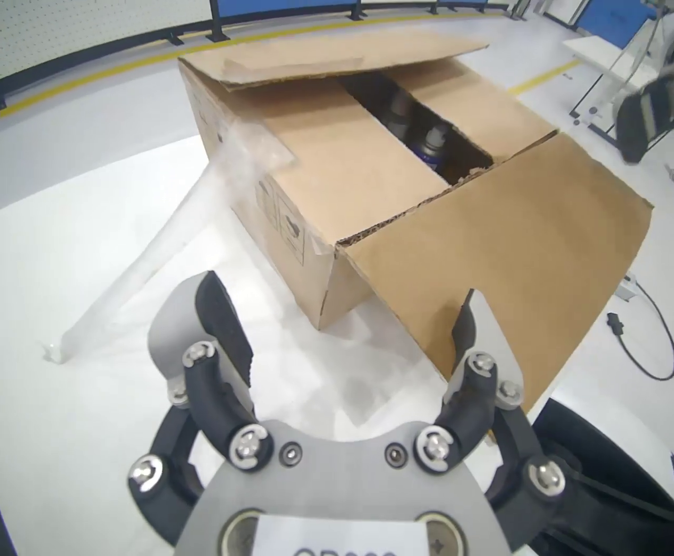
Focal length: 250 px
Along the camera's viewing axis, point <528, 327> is 138 millimetres out.
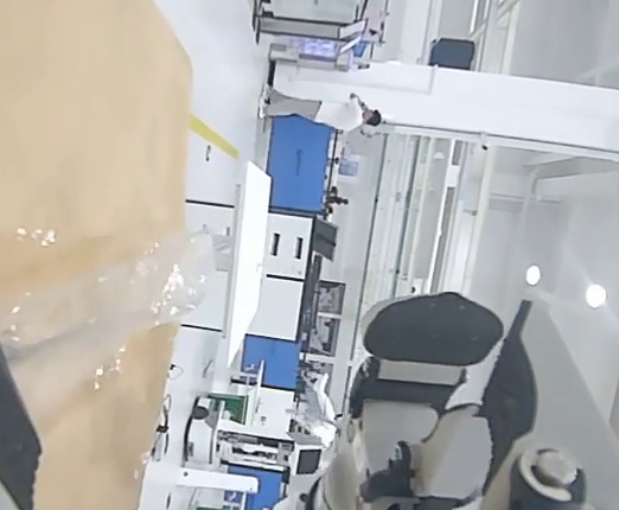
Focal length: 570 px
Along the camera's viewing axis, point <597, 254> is 6229 millimetres out.
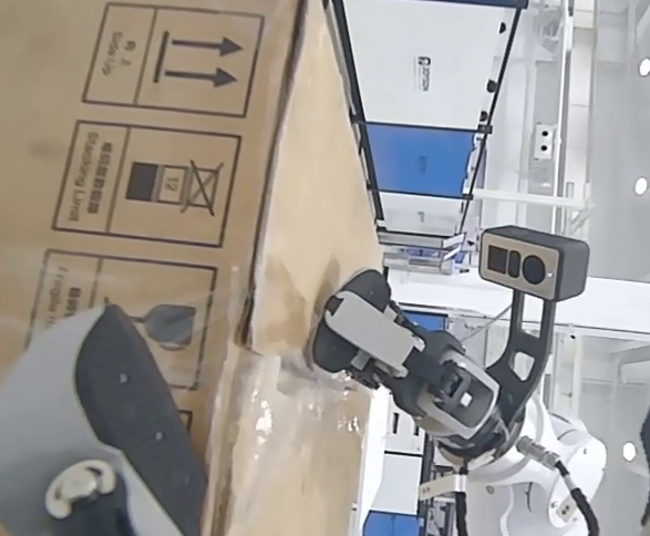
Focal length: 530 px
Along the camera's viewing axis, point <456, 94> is 3580 millimetres out.
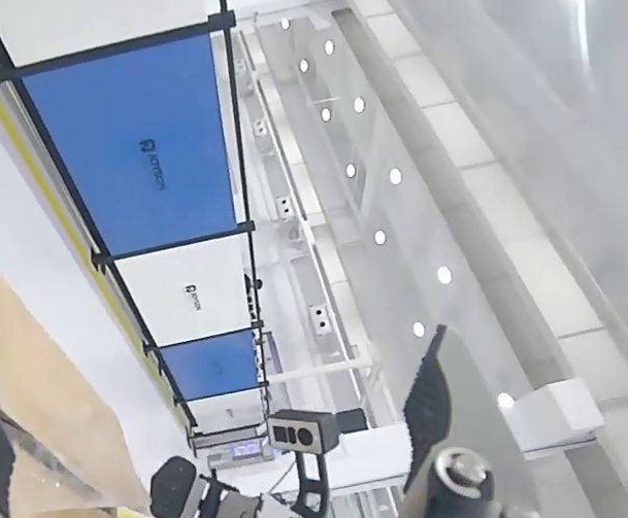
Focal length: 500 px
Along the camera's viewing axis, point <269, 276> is 7456 millimetres out.
